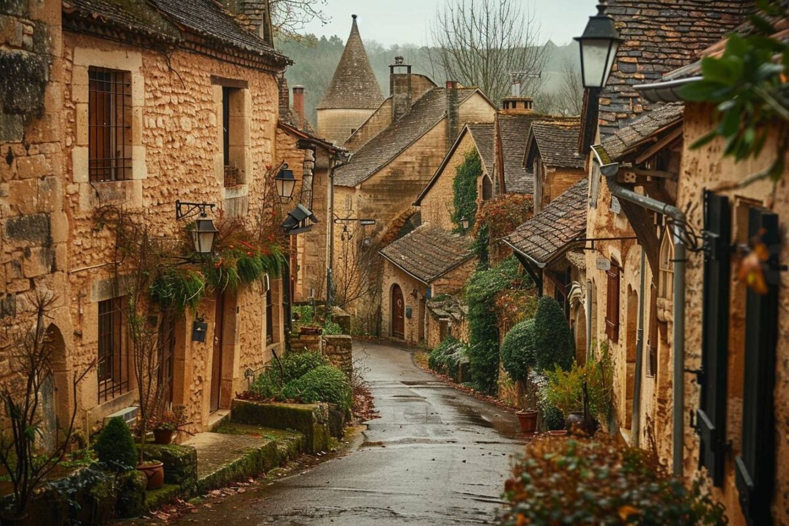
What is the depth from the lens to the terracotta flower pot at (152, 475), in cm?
1016.4
